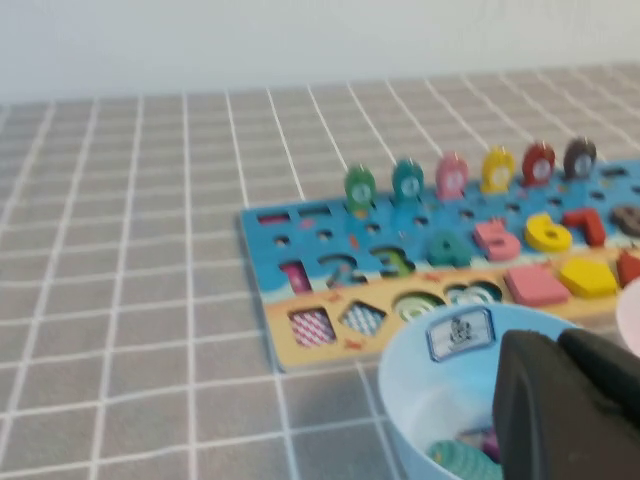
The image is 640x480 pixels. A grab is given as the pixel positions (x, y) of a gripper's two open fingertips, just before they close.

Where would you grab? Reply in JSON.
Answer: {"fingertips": [[377, 190], [436, 195]]}

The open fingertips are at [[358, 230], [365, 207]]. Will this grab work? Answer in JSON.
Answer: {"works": false, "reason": "misses"}

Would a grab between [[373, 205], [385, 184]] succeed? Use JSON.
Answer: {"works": false, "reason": "blocked"}

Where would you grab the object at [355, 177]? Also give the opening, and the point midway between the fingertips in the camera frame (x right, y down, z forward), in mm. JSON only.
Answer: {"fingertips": [[330, 190], [389, 207]], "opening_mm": 53, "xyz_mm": [30, -38, 480]}

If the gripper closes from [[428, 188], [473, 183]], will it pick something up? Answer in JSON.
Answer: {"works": true}

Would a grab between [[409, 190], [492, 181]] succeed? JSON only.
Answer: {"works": false, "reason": "blocked"}

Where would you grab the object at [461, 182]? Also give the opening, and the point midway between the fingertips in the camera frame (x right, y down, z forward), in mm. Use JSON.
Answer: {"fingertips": [[423, 171], [477, 200]], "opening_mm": 62, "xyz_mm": [104, -50, 496]}

